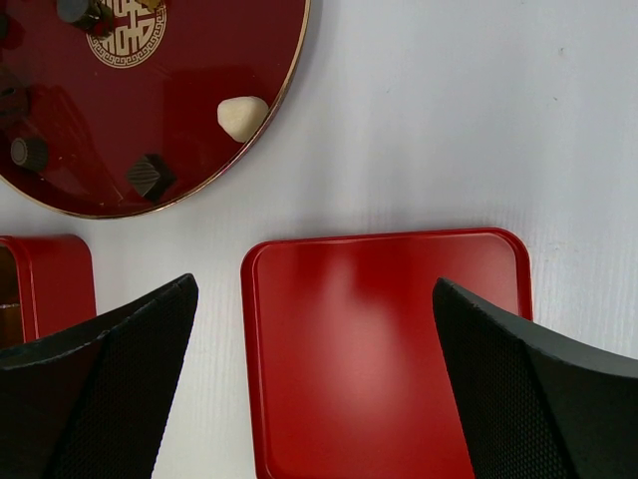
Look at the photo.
i need the depth for the point at 450,214
Roughly is fine.
0.25 m
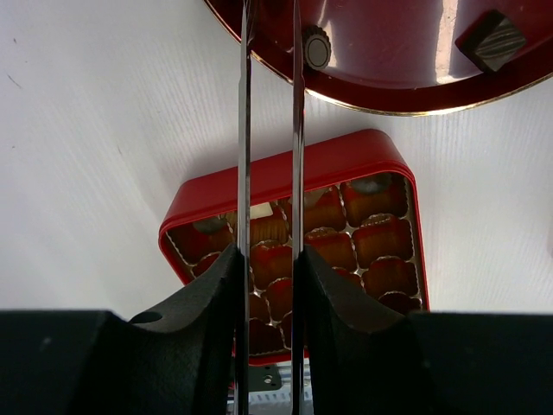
i need the depth for the point at 353,315
Roughly is fine.
0.07 m
